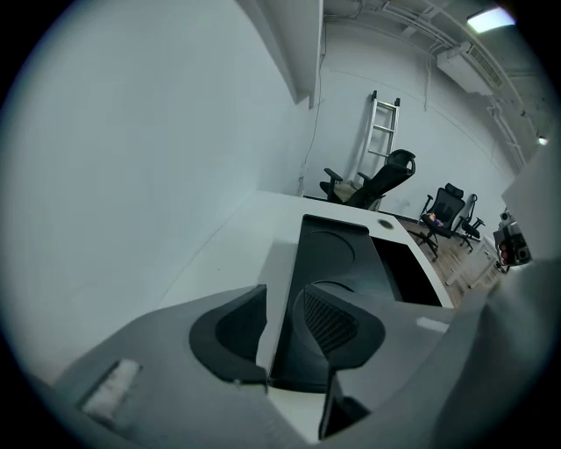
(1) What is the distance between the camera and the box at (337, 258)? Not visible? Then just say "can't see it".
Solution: 175 mm
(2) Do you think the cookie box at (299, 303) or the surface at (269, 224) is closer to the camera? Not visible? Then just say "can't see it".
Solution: can't see it
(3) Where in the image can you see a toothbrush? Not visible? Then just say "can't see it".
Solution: can't see it
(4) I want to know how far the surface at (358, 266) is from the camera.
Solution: 160 mm
